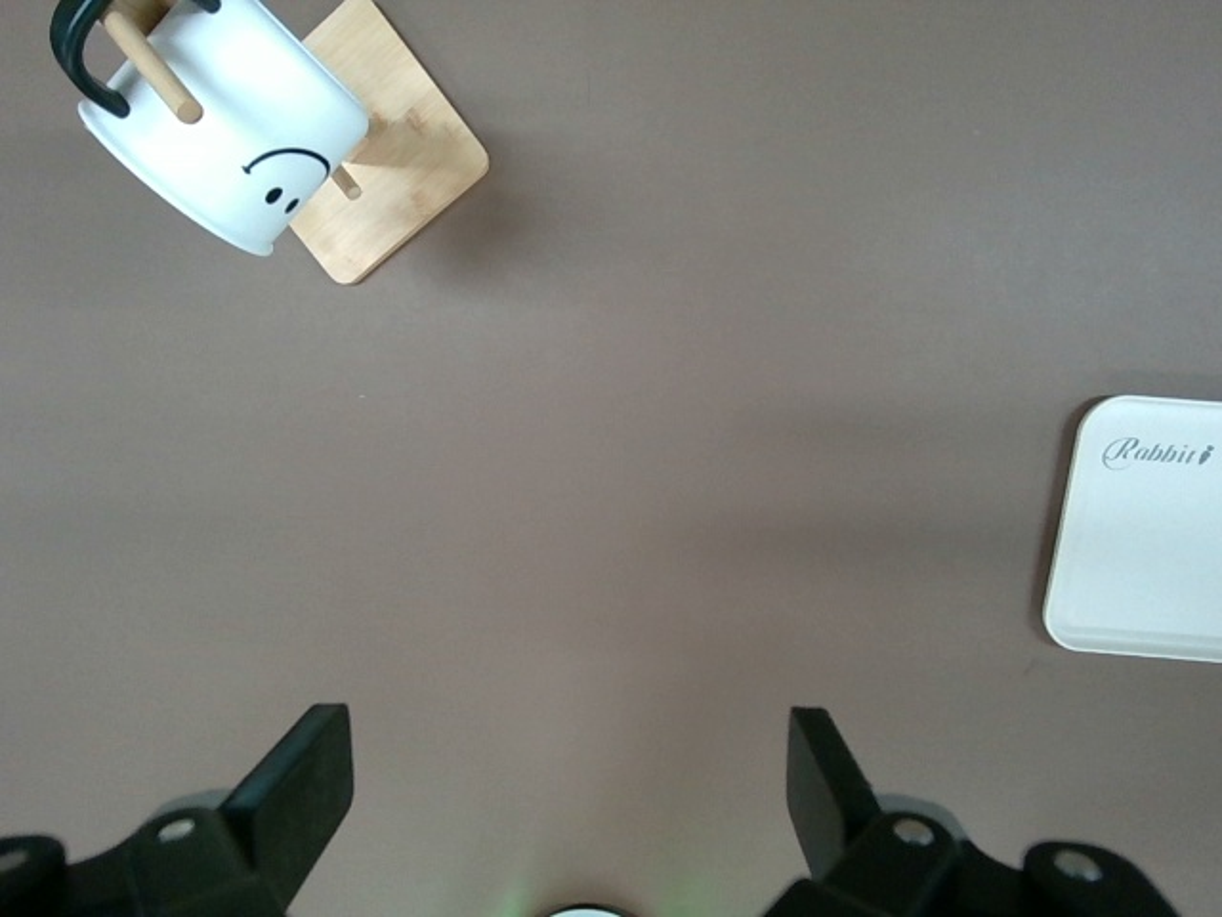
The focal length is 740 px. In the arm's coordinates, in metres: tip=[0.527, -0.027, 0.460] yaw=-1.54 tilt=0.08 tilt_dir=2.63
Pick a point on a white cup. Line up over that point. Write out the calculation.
White cup: pixel (281, 123)
Where the gripper would land: (626, 455)
Offset right in the image ≈ -0.141 m
Offset up in the image ≈ 0.189 m
Image right, in the arm's axes = (cos(yaw), sin(yaw)) = (cos(-1.54), sin(-1.54)) = (0.031, -1.000)
Image up, in the arm's axes = (-sin(yaw), cos(yaw)) = (1.000, 0.031)
Move = offset right · image right + offset up · image up = -0.141 · (0.031, -1.000) + 0.189 · (1.000, 0.031) = (0.185, 0.147) m
Goal = tip + move = (0.527, -0.027) + (0.185, 0.147) = (0.712, 0.120) m
Length of the move = √(0.185² + 0.147²) = 0.236 m
Lined up before the move (within 0.02 m)? 0.236 ≥ 0.02, so no
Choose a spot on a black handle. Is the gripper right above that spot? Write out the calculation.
Black handle: pixel (65, 42)
Where the gripper would land: (626, 455)
Offset right in the image ≈ -0.203 m
Offset up in the image ≈ 0.207 m
Image right, in the arm's axes = (cos(yaw), sin(yaw)) = (cos(-1.54), sin(-1.54)) = (0.031, -1.000)
Image up, in the arm's axes = (-sin(yaw), cos(yaw)) = (1.000, 0.031)
Move = offset right · image right + offset up · image up = -0.203 · (0.031, -1.000) + 0.207 · (1.000, 0.031) = (0.201, 0.209) m
Goal = tip + move = (0.527, -0.027) + (0.201, 0.209) = (0.728, 0.182) m
Length of the move = √(0.201² + 0.209²) = 0.290 m
Lined up (within 0.02 m)? 0.290 ≥ 0.02, so no
